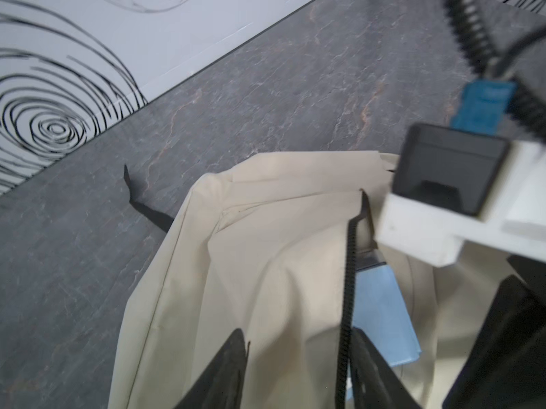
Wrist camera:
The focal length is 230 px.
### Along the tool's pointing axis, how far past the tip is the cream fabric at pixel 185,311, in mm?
80 mm in the pointing direction.

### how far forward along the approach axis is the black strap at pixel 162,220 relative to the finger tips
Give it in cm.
19.8 cm from the fingertips.

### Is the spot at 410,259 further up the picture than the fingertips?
Yes.

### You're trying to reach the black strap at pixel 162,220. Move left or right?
My answer: left.

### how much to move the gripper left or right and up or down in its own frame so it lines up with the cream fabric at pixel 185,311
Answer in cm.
Shift 10.0 cm to the left and 8.2 cm down.

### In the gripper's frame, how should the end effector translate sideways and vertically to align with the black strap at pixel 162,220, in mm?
The alignment correction needed for the black strap at pixel 162,220 in the gripper's own frame is 178 mm to the left and 63 mm down.

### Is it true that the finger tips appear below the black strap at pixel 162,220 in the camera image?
Yes.

